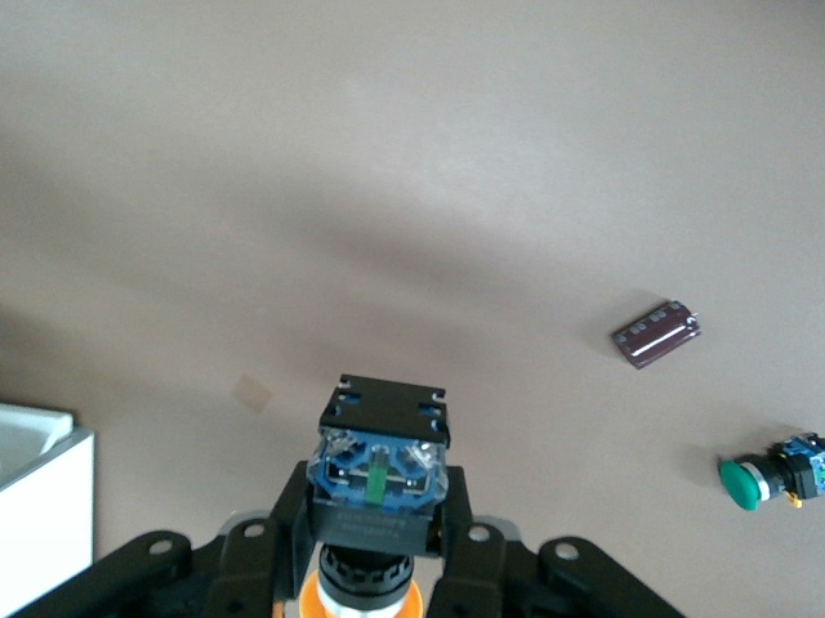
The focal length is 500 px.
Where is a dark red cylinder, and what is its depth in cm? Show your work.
Location: (658, 334)
Edges: (622, 353), (691, 312)
Span in pixels = sqrt((691 - 622)^2 + (353 - 312)^2) = 80 px
Real span ≈ 5.6 cm
Distance from the camera = focal length * real span / span in pixels = 500 * 5.6 / 80 = 35.0 cm
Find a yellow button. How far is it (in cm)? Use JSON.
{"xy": [380, 483], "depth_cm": 12.9}
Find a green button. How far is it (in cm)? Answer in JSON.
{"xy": [762, 478], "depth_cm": 37.2}
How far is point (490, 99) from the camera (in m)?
0.347
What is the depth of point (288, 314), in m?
0.392
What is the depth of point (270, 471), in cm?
42.4
